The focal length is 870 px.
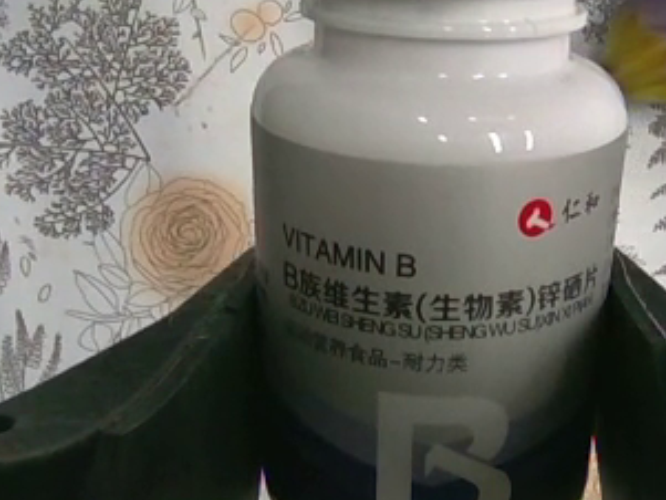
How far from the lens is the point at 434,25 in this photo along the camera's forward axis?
0.313 ft

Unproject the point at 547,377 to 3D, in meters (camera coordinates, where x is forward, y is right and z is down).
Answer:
(0.109, 0.027, 0.016)

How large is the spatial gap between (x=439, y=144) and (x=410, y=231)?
0.42 inches

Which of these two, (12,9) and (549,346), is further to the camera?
(12,9)

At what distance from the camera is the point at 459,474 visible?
112 millimetres

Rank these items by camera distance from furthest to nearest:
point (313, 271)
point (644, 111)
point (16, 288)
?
point (644, 111)
point (16, 288)
point (313, 271)

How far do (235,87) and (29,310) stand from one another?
0.096 meters

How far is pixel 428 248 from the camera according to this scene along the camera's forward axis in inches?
3.91

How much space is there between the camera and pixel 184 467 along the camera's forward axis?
0.313ft

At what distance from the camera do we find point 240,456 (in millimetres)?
119

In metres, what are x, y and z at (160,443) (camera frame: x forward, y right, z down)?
(0.087, -0.016, 0.018)

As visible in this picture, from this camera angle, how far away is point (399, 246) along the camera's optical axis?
3.94 inches

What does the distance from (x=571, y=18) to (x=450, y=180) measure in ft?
0.085

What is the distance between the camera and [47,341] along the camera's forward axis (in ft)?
0.911

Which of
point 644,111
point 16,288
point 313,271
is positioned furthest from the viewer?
point 644,111

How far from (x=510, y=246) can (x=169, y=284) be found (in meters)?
0.202

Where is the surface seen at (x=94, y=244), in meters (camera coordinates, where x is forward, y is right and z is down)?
(0.285, -0.074, -0.003)

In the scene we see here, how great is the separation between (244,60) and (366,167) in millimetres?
217

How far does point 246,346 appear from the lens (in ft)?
0.395

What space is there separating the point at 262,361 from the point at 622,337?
0.163 feet

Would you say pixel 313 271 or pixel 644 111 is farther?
pixel 644 111

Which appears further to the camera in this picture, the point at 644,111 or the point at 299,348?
the point at 644,111

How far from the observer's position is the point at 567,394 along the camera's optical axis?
0.113 meters
